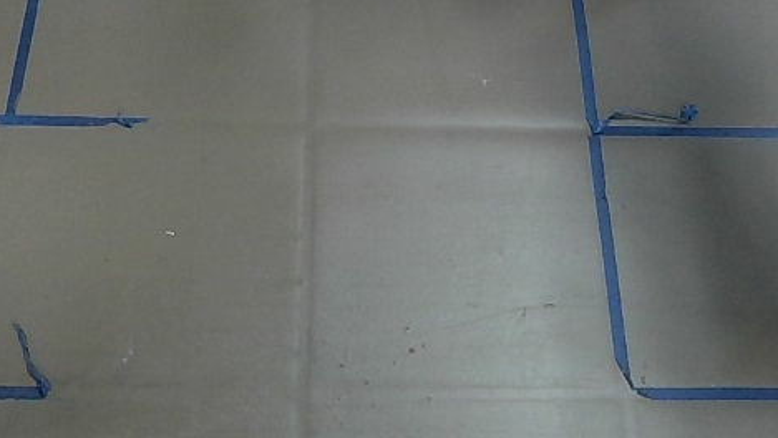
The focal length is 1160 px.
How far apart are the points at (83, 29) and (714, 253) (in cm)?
57.0
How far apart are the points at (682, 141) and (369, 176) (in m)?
0.270
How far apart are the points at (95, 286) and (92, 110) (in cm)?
16.4
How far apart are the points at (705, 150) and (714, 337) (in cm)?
17.5
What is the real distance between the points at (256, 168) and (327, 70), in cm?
11.4
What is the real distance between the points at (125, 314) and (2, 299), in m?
0.095
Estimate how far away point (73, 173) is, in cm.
93.8
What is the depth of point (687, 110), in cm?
99.4
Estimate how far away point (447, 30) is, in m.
1.031
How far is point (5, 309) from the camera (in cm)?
87.5
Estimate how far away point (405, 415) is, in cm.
85.0
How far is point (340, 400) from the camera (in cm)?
85.2
